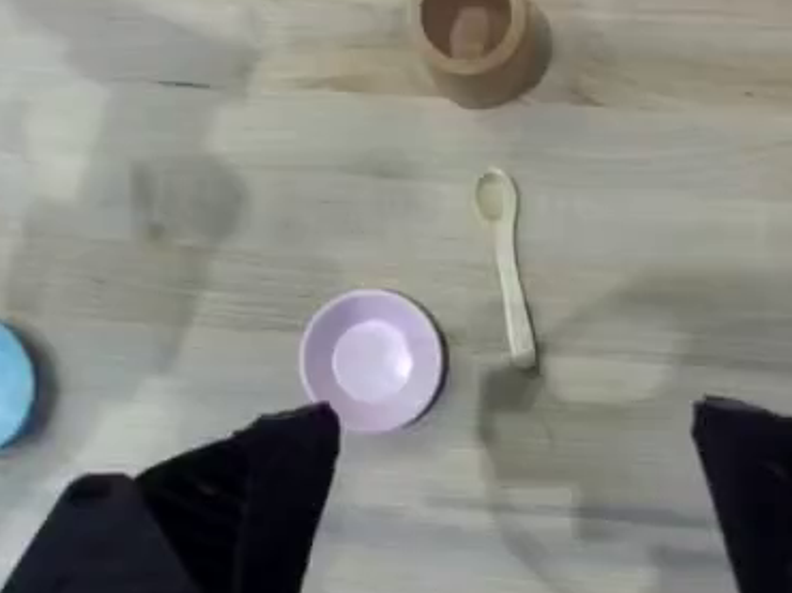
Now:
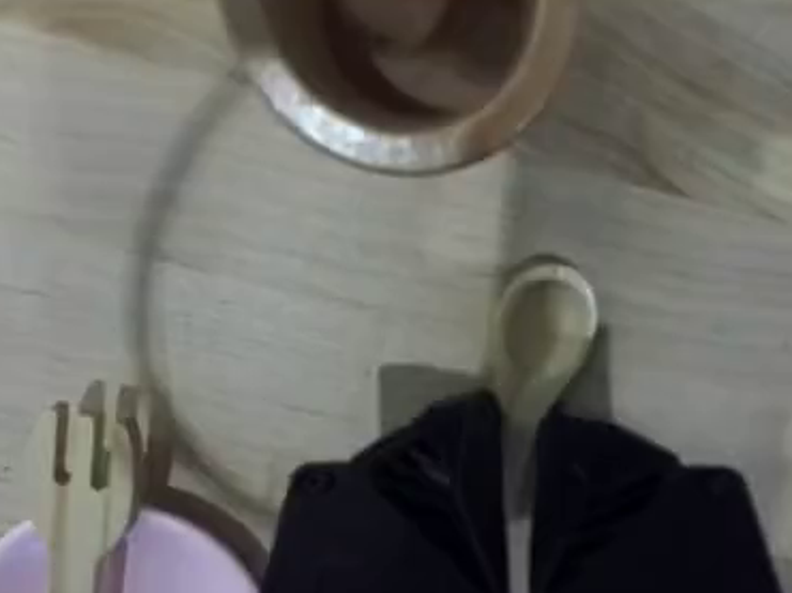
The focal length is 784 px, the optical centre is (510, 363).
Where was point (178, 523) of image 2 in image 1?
[394, 296]
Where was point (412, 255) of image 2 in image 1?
[487, 154]
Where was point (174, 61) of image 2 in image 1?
[382, 92]
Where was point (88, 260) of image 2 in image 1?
[349, 181]
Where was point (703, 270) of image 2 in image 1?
[620, 137]
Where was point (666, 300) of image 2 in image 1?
[606, 154]
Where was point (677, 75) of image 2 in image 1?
[587, 56]
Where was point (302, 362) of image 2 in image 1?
[444, 213]
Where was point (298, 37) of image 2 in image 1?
[433, 40]
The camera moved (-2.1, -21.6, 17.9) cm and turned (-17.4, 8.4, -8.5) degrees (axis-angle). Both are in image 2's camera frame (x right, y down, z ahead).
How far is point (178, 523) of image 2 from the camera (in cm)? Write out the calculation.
Match in image 1: (394, 296)
Lens distortion: small
Corrected for the turn = (394, 296) rotated by (17.4, -8.4, 8.5) degrees = (290, 7)
Shift in y = 7 − 523 = -516 px
Pixels from centre = 7 − 363 = -356 px
Depth = (focal length × move down − pixels from centre × move ahead) ÷ shift = (784 × (-21.6) − (-356) × 17.9) ÷ (-516) = (-16934.4 − (-6372.4)) ÷ (-516) = -10562 ÷ (-516) = 20.5 cm
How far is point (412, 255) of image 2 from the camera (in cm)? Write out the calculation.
Match in image 1: (487, 154)
Lens distortion: small
Corrected for the turn = (487, 154) rotated by (17.4, -8.4, 8.5) degrees = (414, -148)
Shift in y = -148 − 255 = -403 px
Pixels from centre = -148 − 363 = -511 px
Depth = (focal length × move down − pixels from centre × move ahead) ÷ shift = (784 × (-21.6) − (-511) × 17.9) ÷ (-403) = (-16934.4 − (-9146.9)) ÷ (-403) = -7787.5 ÷ (-403) = 19.3 cm
